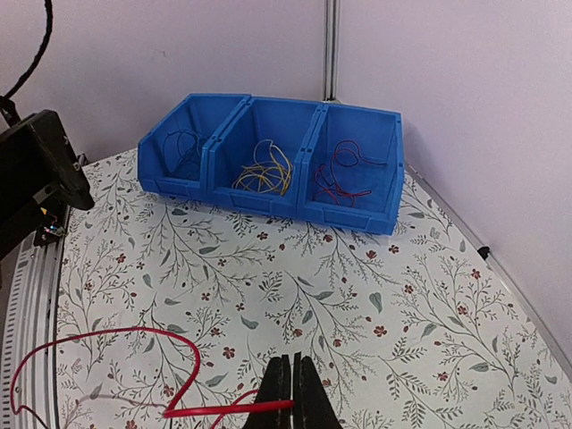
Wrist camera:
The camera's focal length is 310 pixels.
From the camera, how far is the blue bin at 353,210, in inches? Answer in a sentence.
The blue bin at 353,210 is at a depth of 18 in.
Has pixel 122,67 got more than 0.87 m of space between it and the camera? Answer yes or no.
no
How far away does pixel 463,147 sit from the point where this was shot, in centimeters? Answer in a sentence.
Seen from the camera, pixel 463,147 lies at a depth of 47 cm.
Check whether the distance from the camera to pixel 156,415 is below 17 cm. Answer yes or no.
no
